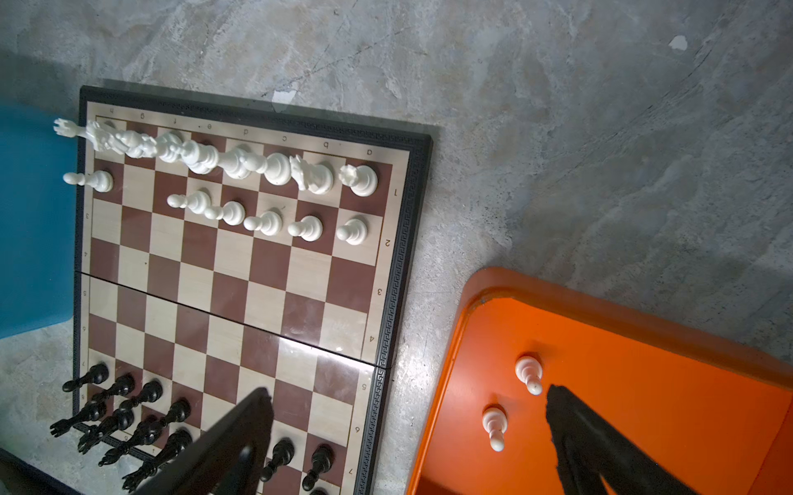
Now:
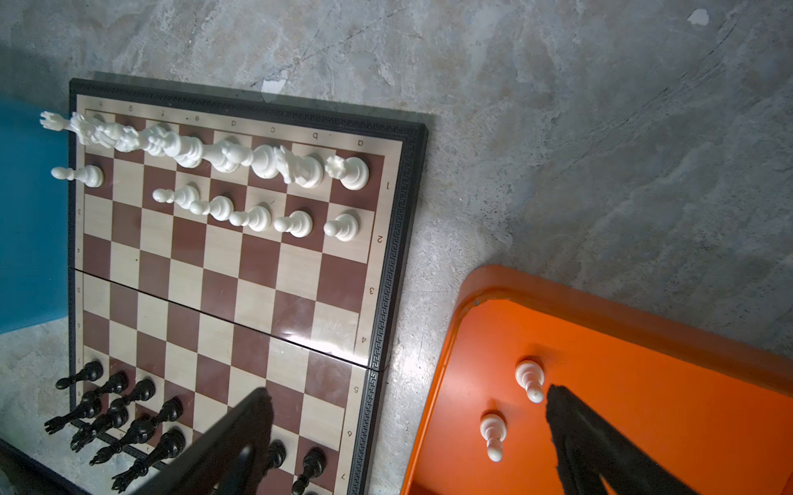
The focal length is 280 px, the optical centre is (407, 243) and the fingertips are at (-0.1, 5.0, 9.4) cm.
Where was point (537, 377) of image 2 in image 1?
[536, 371]
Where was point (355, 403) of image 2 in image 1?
[363, 400]
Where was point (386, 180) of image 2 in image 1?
[394, 187]
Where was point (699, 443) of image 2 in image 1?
[685, 432]
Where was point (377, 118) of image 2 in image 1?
[385, 129]
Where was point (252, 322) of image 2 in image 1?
[262, 323]
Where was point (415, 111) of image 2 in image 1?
[421, 123]
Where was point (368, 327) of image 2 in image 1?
[376, 326]
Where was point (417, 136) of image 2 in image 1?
[423, 147]
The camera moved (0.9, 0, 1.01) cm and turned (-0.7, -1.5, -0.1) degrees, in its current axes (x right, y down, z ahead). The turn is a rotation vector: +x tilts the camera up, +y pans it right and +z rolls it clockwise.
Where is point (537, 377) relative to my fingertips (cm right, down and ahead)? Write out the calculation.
Same point in image 1: (536, 371)
Lens distortion: small
Corrected for the turn = (536, 371) rotated by (0.7, 1.5, 0.1) degrees = (544, 369)
Parallax in y = 369 - 377 = -8 px, too small to triangulate
Estimated depth ≈ 15.8 cm
Right of the camera ≈ 7.4 cm
Down from the camera ≈ 7.1 cm
Offset = (right, down, depth) - fingertips = (7.4, 7.1, 15.8) - (-0.1, 5.0, 9.4) = (7.5, 2.1, 6.4) cm
Would closing now pinch that exact spot? no
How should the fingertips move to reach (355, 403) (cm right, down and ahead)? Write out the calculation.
Same point in image 1: (363, 400)
Lens distortion: small
Corrected for the turn = (363, 400) rotated by (0.7, 1.5, 0.1) degrees = (370, 395)
Parallax in x = 370 - 355 = 15 px
Pixels from centre = 370 - 407 = -37 px
Depth = (focal length · move right - pixels from centre · move ahead) / parallax = (280 · 0.9 - (-37) · 1.01) / 15 = (252 - (-37.37)) / 15 = 289.37 / 15 = 19.3 cm
Right of the camera ≈ -3.6 cm
Down from the camera ≈ 10.4 cm
Offset = (right, down, depth) - fingertips = (-3.6, 10.4, 19.3) - (-0.1, 5.0, 9.4) = (-3.5, 5.4, 9.9) cm
Would closing now pinch that exact spot? no
